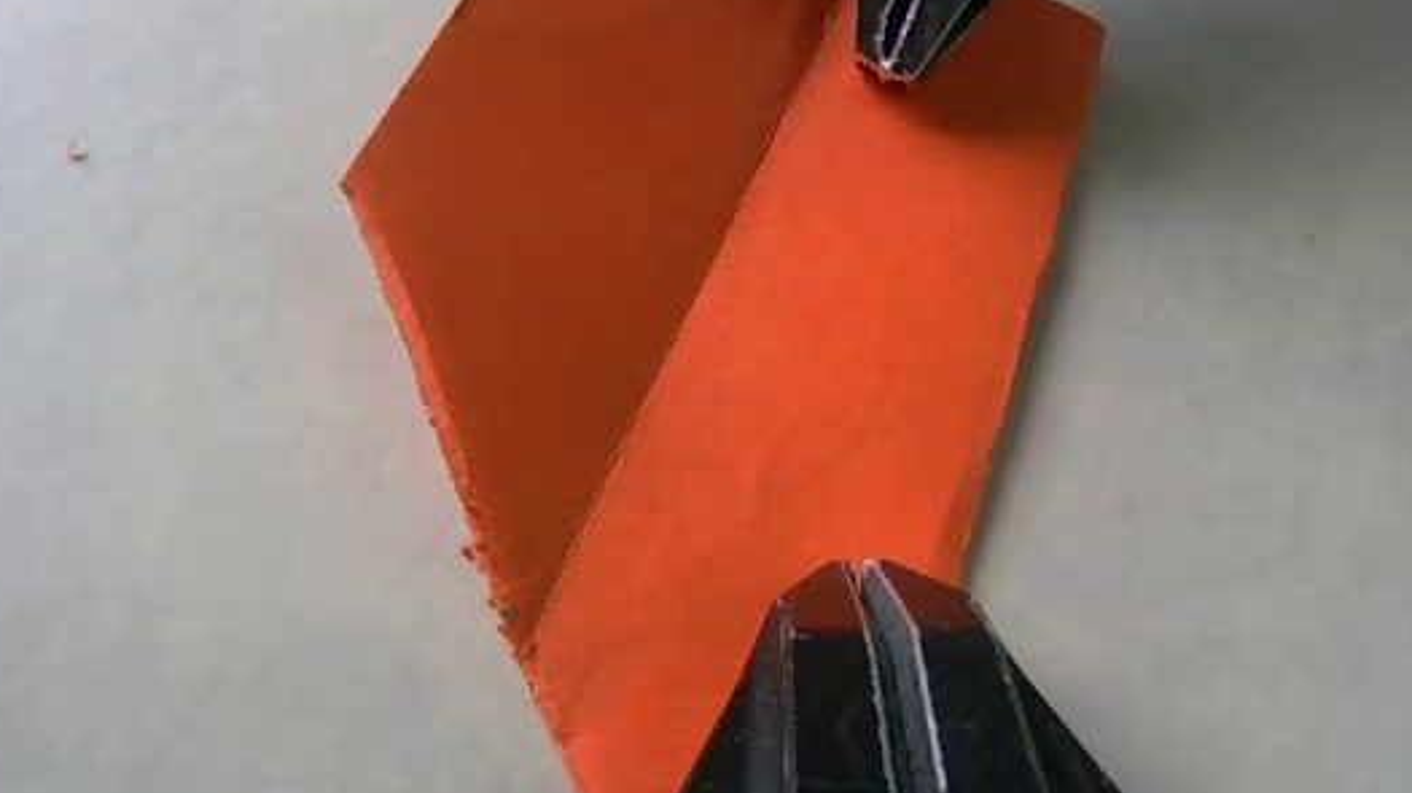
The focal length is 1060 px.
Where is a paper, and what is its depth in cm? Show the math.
Location: (708, 278)
Edge pixels: (398, 319), (981, 483)
Size in pixels = √((981 - 398)² + (483 - 319)²) = 606 px
Real size ≈ 6.3 cm
Depth = focal length · real size / size in pixels = 1060 · 6.3 / 606 = 11.0 cm
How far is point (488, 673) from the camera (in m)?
0.097
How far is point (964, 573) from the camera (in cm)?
10.8
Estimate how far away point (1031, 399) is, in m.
0.118
